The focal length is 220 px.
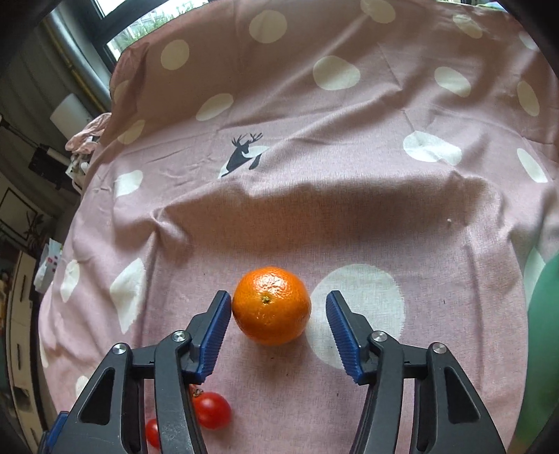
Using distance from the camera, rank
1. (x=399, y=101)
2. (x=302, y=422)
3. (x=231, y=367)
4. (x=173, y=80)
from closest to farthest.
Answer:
1. (x=302, y=422)
2. (x=231, y=367)
3. (x=399, y=101)
4. (x=173, y=80)

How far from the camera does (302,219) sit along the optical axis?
0.489 ft

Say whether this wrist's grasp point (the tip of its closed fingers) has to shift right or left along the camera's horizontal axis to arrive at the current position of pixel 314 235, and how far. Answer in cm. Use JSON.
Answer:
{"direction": "right", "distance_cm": 2.4}

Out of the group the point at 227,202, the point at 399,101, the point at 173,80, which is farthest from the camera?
the point at 173,80

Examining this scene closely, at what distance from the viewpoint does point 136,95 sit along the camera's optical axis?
310 millimetres

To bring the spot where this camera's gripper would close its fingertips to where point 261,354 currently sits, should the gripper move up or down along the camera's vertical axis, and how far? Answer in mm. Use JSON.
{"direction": "down", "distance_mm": 41}

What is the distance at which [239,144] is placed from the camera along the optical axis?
230 millimetres

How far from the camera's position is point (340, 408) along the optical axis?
10.1 cm

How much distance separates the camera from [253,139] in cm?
22.9

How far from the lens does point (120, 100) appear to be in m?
0.299

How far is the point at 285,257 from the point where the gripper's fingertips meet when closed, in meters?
0.036

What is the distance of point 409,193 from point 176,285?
0.634 ft

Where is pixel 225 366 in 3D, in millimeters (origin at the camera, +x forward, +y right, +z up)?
(131, -38, -90)

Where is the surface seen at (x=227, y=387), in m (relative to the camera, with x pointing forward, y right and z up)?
(0.123, -0.036, -0.104)

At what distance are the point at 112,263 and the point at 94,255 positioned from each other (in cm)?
5.0

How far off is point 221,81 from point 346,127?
0.258 metres

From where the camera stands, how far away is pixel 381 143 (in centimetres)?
18.0

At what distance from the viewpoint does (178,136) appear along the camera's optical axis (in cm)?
28.2

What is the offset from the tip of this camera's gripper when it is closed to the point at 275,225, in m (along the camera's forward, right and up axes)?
(0.025, -0.004, 0.047)

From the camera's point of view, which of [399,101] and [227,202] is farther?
[399,101]

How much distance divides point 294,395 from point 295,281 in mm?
78

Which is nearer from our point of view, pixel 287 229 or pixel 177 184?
pixel 287 229

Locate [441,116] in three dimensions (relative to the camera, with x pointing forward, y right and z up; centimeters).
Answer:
(18.1, 20.7, 15.7)

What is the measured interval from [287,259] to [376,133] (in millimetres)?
161

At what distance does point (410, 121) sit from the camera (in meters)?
0.188

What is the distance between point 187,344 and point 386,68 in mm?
365
